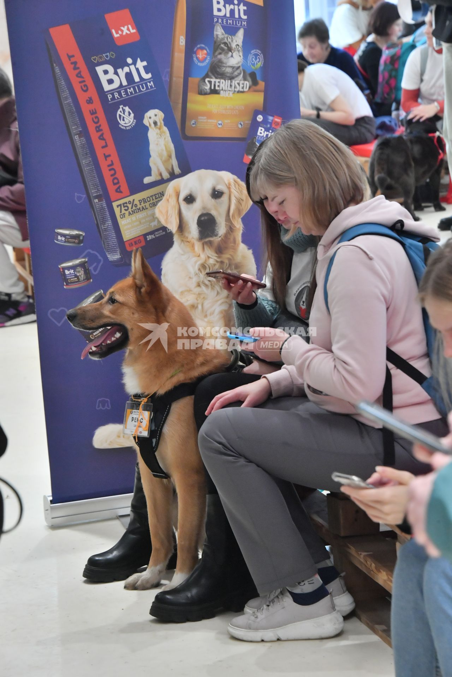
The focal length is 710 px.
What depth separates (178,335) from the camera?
2.13 meters

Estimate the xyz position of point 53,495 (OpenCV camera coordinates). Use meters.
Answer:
(-0.64, 0.58, 2.62)

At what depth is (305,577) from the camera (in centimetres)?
177

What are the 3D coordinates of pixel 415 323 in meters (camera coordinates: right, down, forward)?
(0.43, -0.03, 1.61)

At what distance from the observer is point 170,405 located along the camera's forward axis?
2061 millimetres

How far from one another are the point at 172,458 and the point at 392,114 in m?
5.80

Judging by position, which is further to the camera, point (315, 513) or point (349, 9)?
point (349, 9)

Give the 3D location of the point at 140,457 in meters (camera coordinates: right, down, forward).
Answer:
(-0.26, 0.36, 2.15)

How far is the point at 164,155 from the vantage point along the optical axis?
2523mm

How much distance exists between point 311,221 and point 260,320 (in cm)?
53

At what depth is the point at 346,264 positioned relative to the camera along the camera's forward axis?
1.58 meters

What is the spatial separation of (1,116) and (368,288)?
4.89 metres

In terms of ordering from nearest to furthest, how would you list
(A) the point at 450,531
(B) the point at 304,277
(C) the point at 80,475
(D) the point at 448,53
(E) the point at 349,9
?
(A) the point at 450,531 → (B) the point at 304,277 → (C) the point at 80,475 → (D) the point at 448,53 → (E) the point at 349,9

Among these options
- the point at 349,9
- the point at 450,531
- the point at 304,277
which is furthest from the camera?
the point at 349,9

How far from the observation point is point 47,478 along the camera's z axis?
309 centimetres

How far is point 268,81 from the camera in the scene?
2.64 metres

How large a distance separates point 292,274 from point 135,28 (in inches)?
39.9

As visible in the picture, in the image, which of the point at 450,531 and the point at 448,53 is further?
the point at 448,53

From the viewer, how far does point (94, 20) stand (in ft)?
7.77

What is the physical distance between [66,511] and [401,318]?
1.58 m

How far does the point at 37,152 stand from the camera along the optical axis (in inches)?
93.7

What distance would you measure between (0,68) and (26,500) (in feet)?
14.9

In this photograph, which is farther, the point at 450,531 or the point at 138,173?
the point at 138,173
